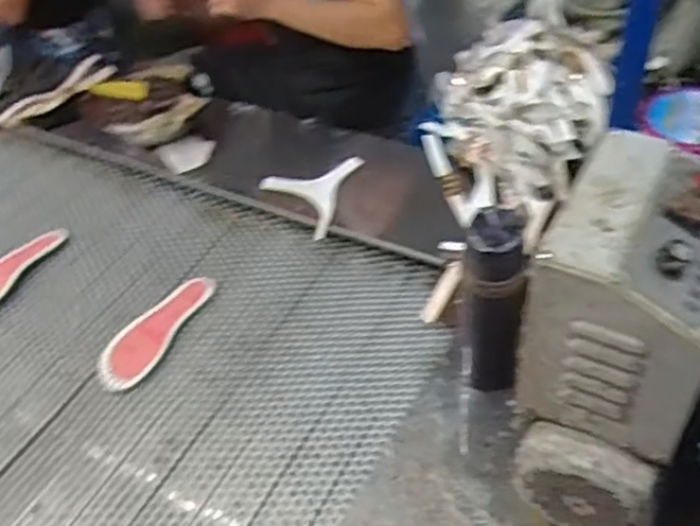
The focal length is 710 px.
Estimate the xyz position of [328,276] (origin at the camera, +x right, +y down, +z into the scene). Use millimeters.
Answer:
(-34, 21, 1113)

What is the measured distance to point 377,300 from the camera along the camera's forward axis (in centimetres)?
106.1

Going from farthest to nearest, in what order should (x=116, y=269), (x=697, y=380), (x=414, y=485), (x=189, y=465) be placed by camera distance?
1. (x=116, y=269)
2. (x=189, y=465)
3. (x=414, y=485)
4. (x=697, y=380)

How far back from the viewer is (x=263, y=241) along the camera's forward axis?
46.16 inches

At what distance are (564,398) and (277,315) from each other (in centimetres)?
52.6

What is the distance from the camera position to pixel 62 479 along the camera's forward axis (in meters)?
0.91

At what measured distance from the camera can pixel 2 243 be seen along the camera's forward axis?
3.965 ft

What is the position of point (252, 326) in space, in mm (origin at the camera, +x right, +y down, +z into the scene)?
(-144, 94, 1058)

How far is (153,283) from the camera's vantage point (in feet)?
3.71

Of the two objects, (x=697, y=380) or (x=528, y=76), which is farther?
(x=528, y=76)

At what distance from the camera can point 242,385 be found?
98.5 cm

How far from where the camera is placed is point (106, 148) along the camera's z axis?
1368 mm

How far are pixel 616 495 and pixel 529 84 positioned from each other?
73.3 cm

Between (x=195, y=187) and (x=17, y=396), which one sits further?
(x=195, y=187)

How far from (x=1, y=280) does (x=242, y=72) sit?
738mm

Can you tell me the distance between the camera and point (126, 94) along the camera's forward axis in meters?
1.34

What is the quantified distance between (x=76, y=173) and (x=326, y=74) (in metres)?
0.55

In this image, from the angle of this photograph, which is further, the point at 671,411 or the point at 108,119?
the point at 108,119

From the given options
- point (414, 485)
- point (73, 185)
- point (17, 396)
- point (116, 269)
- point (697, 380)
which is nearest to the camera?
point (697, 380)

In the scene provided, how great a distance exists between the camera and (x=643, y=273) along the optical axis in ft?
1.74

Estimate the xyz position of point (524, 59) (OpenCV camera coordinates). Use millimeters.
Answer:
(289, -336, 1180)

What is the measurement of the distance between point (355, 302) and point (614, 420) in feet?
1.65

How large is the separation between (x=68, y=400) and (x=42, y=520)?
16.9cm
